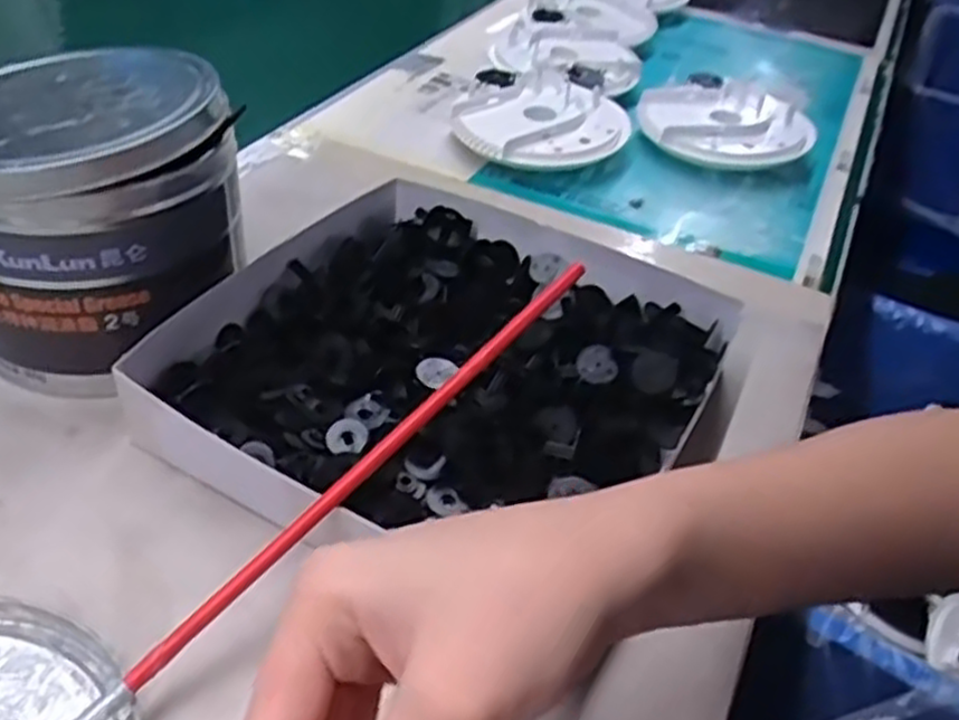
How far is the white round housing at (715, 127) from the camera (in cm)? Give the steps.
Endpoints: (637, 105), (815, 143)
Real size ≈ 13.2 cm
Apparent size = √((815 − 637)² + (143 − 105)²) = 182 px
Focal length ≈ 820 px
Distance from the camera = focal length × real size / apparent size = 820 × 13.2 / 182 = 59.5 cm
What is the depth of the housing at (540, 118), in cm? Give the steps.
Endpoints: (451, 118), (630, 120)
Real size ≈ 12.6 cm
Apparent size = √((630 − 451)² + (120 − 118)²) = 179 px
Distance from the camera = focal length × real size / apparent size = 820 × 12.6 / 179 = 57.7 cm
